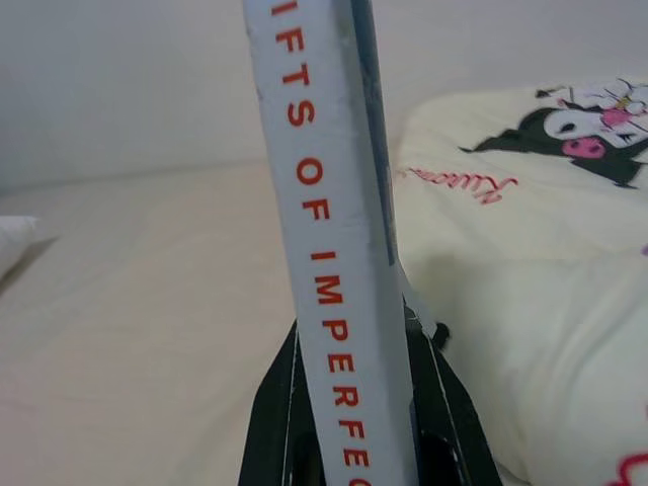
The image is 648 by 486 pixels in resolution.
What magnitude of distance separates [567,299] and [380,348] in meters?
0.207

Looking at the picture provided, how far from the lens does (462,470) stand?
0.062 meters

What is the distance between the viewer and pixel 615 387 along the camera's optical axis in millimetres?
188

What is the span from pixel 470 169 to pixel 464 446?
465 millimetres

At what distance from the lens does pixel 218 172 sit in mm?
870

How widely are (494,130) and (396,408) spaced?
571 mm

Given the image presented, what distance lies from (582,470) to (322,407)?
7.04 inches

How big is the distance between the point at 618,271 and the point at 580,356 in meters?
0.063

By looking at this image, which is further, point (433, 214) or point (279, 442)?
point (433, 214)

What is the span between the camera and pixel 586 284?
0.751ft

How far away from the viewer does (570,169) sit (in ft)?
1.436

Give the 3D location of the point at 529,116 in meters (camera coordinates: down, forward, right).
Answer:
(-0.167, 0.553, 0.270)

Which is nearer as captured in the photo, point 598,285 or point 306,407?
point 306,407

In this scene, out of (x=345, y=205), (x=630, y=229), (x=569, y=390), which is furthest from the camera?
(x=630, y=229)

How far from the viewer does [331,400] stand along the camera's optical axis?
6.2 cm

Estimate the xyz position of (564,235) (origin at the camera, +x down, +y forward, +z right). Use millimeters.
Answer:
(-6, 358, 205)

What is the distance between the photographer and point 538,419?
0.196 metres

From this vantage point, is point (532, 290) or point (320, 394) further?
point (532, 290)

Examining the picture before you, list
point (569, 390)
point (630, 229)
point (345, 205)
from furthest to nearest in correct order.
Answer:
point (630, 229)
point (569, 390)
point (345, 205)

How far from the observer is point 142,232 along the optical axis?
0.761 meters

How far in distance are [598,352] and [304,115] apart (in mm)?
208

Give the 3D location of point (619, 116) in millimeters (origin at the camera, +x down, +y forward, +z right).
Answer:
(-149, 494, 349)

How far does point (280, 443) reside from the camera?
65 mm
